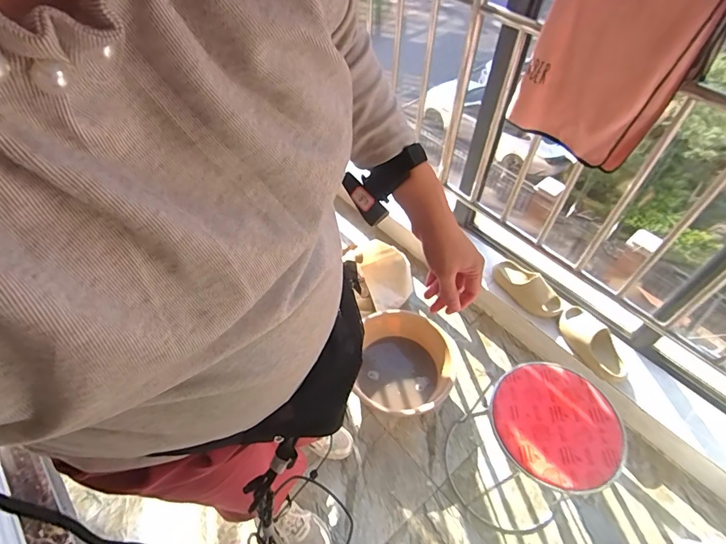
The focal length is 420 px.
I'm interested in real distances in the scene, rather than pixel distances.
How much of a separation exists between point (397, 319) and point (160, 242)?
138.5 cm

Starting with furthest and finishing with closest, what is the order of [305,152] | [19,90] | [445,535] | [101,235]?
[445,535] > [305,152] > [101,235] > [19,90]

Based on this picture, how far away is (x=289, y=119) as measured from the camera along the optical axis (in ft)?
0.734

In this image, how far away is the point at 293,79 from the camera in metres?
0.211

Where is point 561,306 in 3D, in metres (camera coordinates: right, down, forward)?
(0.670, 0.116, 1.476)

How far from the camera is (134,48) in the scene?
0.553 ft

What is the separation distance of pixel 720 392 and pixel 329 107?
60.12 inches

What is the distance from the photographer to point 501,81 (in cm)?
121.8

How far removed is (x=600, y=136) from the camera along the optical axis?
1.032 meters

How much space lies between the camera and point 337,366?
488mm

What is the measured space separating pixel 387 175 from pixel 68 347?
37.4 centimetres

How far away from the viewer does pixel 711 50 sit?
0.833 metres

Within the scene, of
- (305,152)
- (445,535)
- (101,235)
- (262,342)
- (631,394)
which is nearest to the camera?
(101,235)

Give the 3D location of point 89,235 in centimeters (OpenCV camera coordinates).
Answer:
(-11.4, -1.5, 16.9)

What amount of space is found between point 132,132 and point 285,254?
3.76 inches

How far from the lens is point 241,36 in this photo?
181 millimetres

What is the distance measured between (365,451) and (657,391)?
892mm

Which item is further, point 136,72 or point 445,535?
point 445,535

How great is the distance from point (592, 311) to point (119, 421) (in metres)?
1.511

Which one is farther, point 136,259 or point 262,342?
point 262,342

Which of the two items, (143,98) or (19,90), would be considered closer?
(19,90)

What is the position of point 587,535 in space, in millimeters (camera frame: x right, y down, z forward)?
(596, 705, 1163)

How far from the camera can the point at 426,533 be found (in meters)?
1.175
